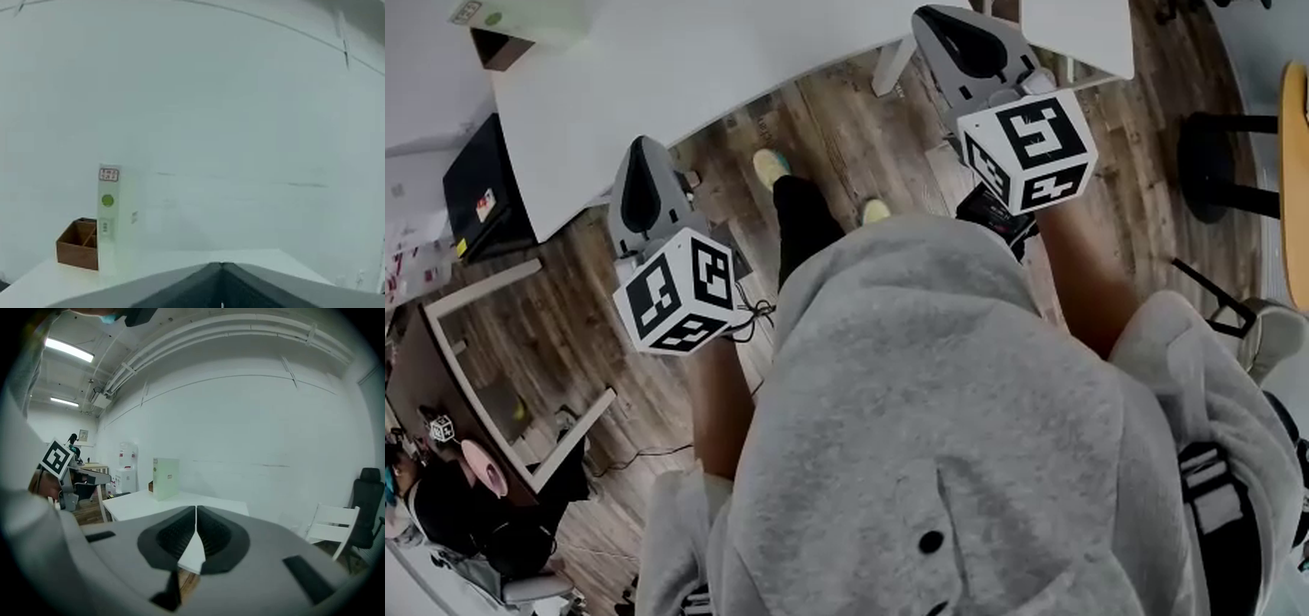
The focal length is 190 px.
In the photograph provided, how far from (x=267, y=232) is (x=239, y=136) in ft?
1.825

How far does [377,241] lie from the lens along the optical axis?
1.009 m

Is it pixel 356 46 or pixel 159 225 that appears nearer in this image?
pixel 159 225

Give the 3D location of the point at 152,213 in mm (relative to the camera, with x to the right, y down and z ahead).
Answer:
(-199, 288, 906)

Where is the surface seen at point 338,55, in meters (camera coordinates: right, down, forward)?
(1.109, -0.802, 1.145)

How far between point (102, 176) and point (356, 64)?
1.892 m

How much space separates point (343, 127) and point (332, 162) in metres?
0.280

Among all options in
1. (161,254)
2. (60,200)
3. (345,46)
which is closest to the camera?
(161,254)

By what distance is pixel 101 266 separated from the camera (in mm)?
420

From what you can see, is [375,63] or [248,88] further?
[375,63]

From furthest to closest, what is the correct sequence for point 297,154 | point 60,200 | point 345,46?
point 345,46 > point 297,154 > point 60,200

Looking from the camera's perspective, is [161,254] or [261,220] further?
[261,220]

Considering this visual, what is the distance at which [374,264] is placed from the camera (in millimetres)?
985

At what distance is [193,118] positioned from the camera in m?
0.977

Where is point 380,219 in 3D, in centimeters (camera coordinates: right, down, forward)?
(150.2, 50.7, 103.2)

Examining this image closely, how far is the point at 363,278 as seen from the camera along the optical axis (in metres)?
0.962

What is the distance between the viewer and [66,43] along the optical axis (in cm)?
96.3

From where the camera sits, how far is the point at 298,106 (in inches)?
41.25

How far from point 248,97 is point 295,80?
366 mm

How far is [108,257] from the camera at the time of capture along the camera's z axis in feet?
1.382

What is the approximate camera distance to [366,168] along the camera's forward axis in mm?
1059

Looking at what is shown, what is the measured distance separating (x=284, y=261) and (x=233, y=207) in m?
0.389

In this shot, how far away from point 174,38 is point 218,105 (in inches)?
18.66
